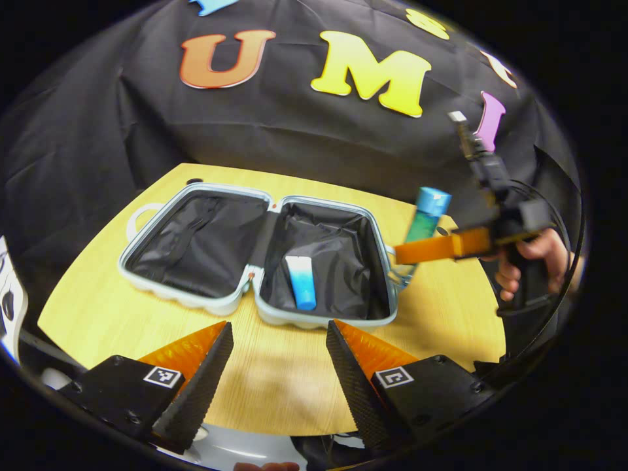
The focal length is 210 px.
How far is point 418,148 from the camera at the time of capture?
574 millimetres

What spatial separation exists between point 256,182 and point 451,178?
705 millimetres

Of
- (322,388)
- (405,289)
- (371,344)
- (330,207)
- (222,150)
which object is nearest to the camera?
(371,344)

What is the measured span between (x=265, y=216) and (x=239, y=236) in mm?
70

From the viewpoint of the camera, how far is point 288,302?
1.046 ft

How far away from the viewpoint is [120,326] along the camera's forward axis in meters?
0.188

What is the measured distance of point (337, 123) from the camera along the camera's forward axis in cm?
53.8

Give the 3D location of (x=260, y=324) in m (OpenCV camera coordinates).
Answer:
(-0.078, 0.153, 0.282)

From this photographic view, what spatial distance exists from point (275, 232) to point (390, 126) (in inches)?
20.08

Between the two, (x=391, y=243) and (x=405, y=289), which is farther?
(x=391, y=243)

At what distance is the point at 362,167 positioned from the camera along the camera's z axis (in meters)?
0.647

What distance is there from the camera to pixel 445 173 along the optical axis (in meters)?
0.628

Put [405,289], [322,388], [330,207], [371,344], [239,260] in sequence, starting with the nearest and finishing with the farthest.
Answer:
[371,344] < [322,388] < [239,260] < [405,289] < [330,207]

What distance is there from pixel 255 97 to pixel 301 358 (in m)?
0.714

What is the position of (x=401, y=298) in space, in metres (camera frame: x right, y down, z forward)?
(0.185, 0.144, 0.386)

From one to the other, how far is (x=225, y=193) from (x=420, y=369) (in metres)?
0.490

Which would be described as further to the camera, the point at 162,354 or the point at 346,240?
the point at 346,240

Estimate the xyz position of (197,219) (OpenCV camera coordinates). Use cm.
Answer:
(-23.4, -3.8, 37.5)

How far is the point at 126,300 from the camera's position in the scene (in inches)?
8.85

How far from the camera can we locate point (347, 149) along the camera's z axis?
60.2 cm

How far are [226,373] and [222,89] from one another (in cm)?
76.8

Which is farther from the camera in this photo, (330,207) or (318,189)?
(318,189)

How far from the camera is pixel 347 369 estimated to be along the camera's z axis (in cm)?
9.1
